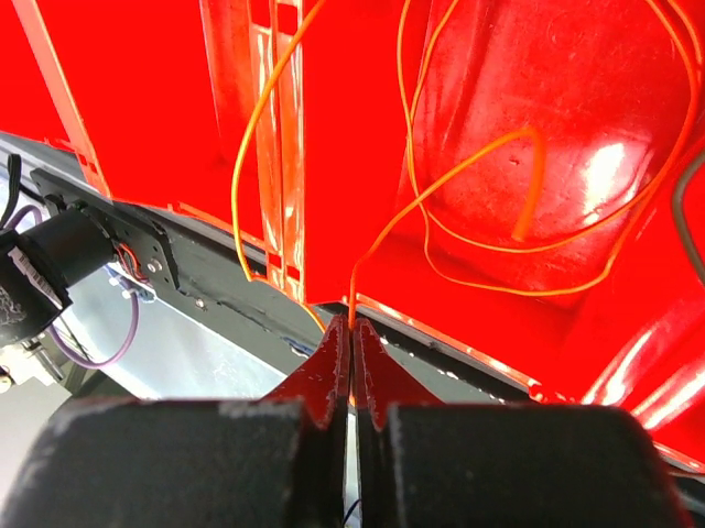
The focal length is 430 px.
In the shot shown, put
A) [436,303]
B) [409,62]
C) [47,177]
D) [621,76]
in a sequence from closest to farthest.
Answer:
[621,76]
[409,62]
[436,303]
[47,177]

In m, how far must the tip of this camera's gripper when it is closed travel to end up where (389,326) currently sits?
0.155

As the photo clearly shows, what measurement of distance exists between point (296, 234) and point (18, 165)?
40.3cm

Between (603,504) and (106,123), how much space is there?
0.229 metres

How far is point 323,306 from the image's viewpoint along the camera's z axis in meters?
0.318

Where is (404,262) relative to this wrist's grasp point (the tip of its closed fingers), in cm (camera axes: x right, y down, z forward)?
(2.6, -2.3, 7.1)

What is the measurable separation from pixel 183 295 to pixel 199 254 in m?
0.077

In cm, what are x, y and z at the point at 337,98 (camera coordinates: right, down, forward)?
(-0.6, -5.2, 13.2)

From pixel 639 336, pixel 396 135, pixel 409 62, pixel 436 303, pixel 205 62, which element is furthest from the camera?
pixel 205 62

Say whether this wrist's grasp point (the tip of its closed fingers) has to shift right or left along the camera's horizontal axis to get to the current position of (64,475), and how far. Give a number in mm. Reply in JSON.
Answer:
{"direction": "left", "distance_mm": 19}

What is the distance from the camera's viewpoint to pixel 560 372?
18.2 cm

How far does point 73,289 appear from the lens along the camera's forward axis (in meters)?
0.646

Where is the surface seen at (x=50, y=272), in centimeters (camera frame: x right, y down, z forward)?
(-27.1, 0.3, 37.7)

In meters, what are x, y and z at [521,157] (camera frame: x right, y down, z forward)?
(0.066, -0.044, 0.172)

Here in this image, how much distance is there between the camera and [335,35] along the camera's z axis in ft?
0.382

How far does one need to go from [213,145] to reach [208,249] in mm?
117

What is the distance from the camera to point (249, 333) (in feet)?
1.307

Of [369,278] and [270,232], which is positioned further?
[369,278]

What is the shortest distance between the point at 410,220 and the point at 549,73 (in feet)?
0.298

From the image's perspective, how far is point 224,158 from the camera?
26.8 centimetres

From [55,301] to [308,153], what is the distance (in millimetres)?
349

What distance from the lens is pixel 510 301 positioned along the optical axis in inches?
8.13

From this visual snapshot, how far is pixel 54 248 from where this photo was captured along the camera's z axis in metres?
0.378

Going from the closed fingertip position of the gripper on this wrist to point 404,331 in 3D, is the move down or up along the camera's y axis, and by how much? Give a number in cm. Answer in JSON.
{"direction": "down", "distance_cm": 2.4}

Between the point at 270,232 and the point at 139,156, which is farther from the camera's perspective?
the point at 139,156

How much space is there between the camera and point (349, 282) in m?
0.204

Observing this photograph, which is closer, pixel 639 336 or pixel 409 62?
pixel 639 336
